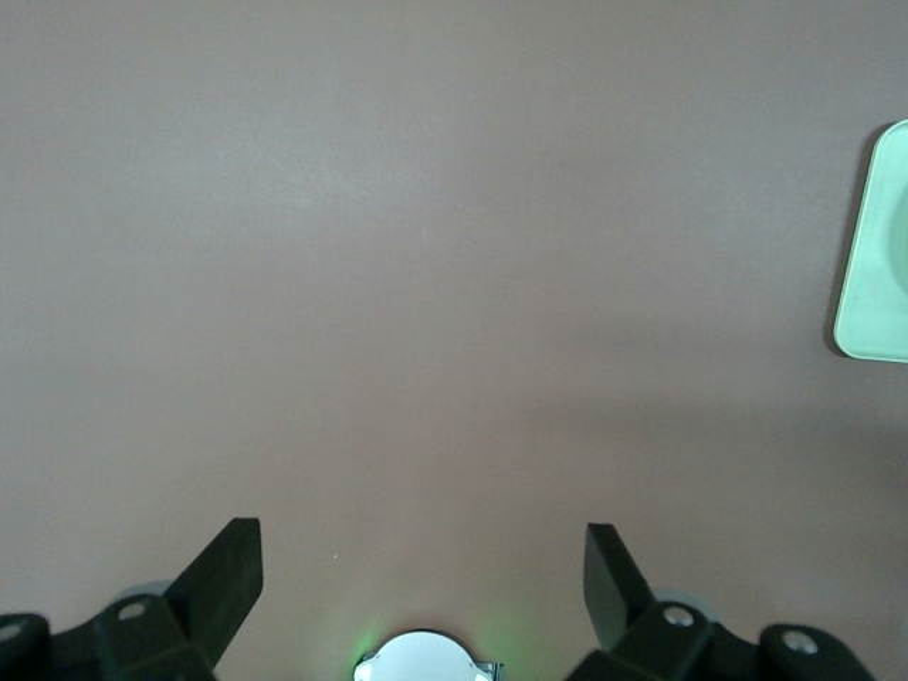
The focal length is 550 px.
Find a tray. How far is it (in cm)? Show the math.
Position in the image: (873, 256)
Opposite edges: (869, 162), (869, 359)
Apparent size = 359 − 162 = 197 px
Real size ≈ 22.5 cm
Depth = focal length × real size / apparent size = 550 × 22.5 / 197 = 62.8 cm
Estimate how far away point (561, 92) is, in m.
0.608
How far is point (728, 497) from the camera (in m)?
0.687
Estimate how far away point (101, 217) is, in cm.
65.2
